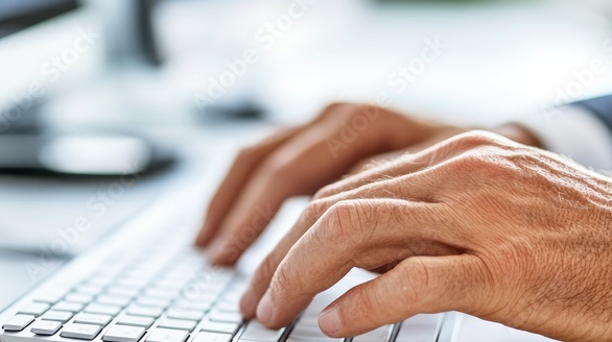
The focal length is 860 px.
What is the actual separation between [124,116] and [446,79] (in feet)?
1.58

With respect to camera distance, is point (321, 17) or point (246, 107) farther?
point (321, 17)

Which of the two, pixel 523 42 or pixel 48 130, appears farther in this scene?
pixel 523 42

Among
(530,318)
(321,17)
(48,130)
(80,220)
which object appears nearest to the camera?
(530,318)

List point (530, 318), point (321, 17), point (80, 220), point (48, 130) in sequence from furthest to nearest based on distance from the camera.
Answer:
point (321, 17) → point (48, 130) → point (80, 220) → point (530, 318)

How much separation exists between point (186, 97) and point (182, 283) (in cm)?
68

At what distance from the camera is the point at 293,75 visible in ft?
4.64

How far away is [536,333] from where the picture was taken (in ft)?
1.67

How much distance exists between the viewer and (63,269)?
0.60 metres

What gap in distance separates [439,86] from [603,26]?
1.87ft

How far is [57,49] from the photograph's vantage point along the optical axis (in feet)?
2.83

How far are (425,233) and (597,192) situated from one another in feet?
0.40

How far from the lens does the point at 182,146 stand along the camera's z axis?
1.04 metres

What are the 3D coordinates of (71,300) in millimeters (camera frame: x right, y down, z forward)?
(-149, 82, 546)

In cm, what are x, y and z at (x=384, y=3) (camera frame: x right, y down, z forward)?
(19, -40, 207)

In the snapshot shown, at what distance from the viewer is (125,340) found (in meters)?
0.49

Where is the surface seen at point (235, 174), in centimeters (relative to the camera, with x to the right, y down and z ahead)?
(-6, 0, 78)

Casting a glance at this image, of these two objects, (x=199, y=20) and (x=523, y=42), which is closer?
(x=199, y=20)

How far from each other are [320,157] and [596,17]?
130 centimetres

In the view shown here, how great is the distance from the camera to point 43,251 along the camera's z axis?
73 cm

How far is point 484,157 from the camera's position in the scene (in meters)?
0.55

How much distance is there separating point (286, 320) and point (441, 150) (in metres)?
0.16

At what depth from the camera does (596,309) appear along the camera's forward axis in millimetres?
499
